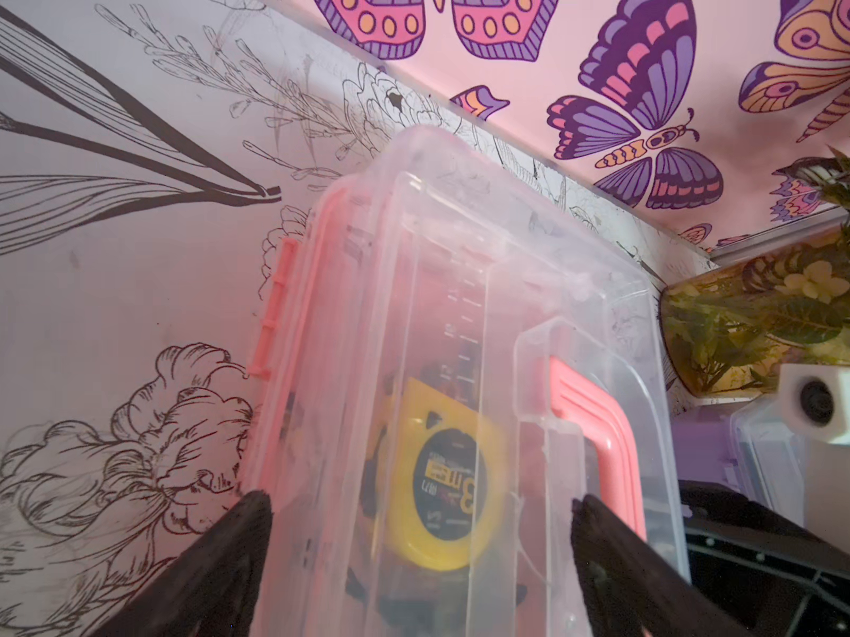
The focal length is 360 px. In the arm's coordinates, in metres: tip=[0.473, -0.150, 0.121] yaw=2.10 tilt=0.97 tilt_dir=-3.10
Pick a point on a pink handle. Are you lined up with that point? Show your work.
Pink handle: at (620, 489)
Spot straight below the gripper: (302, 485)
Gap right in the image ≈ 0.078 m
Gap up in the image ≈ 0.002 m
Image right, in the arm's axes = (cos(yaw), sin(yaw)) = (cos(2.10), sin(2.10)) = (-0.505, 0.863)
Image up, in the arm's axes = (-sin(yaw), cos(yaw)) = (-0.863, -0.505)
Move = gap right × image right + gap up × image up = 0.078 × (-0.505, 0.863) + 0.002 × (-0.863, -0.505) = (-0.041, 0.066) m
Target = tip + move = (0.473, -0.150) + (-0.041, 0.066) = (0.432, -0.084) m
Distance to move = √((-0.041)² + 0.066²) = 0.078 m
Lined up (within 0.02 m)? 0.078 ≥ 0.02, so no
